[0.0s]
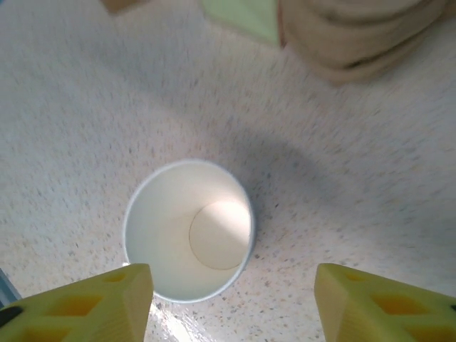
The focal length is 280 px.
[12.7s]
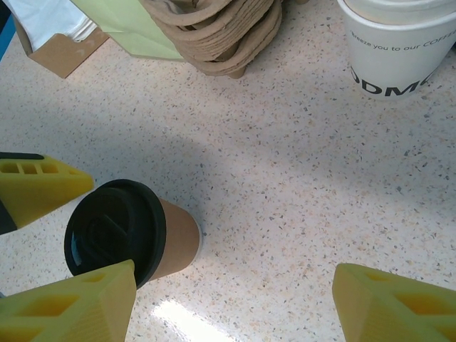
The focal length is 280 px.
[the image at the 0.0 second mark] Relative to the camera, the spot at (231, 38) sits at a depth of 31.6 cm.
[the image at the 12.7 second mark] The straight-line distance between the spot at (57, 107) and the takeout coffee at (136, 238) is 35.6 cm.
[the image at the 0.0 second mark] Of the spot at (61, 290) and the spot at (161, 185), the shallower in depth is the spot at (61, 290).
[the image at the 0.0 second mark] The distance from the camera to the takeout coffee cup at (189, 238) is 26.6 cm.
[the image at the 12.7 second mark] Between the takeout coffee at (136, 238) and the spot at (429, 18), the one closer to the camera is the spot at (429, 18).
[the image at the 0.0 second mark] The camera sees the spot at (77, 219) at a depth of 30.1 cm.
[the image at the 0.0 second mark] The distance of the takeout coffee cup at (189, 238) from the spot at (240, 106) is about 14.3 cm.
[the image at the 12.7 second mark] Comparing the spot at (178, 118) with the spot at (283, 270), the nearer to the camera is the spot at (283, 270).
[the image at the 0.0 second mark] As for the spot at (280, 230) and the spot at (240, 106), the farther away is the spot at (240, 106).
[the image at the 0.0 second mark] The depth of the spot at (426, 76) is 25.2 cm.
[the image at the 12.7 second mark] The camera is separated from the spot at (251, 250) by 26.4 cm.
